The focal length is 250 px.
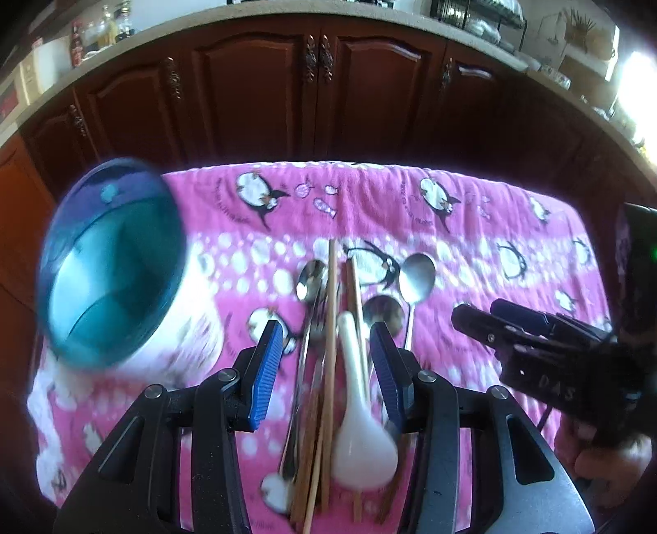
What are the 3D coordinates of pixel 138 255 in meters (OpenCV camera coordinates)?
(-0.131, -0.009, 0.143)

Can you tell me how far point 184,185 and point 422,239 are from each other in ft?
0.869

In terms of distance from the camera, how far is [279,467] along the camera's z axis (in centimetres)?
14.5

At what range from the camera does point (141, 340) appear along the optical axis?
0.288 feet

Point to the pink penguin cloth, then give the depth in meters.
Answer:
(472, 230), 0.260 meters

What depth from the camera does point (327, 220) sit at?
0.823ft

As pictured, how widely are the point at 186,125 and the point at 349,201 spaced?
27.82 inches

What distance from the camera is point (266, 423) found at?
0.164 metres

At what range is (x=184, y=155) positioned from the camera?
2.328 ft

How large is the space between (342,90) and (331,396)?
78.8 cm

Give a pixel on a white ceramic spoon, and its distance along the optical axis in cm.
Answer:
[361,427], 15.5 cm

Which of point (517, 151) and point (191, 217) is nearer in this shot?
point (191, 217)

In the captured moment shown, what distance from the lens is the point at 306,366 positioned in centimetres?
19.2

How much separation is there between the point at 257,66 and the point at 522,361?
0.805 m

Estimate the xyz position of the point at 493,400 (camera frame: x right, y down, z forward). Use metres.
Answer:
(0.055, 0.043, 0.060)

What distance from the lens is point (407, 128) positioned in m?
0.769

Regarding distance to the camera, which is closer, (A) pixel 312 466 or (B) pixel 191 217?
(A) pixel 312 466

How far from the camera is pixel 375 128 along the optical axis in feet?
2.498
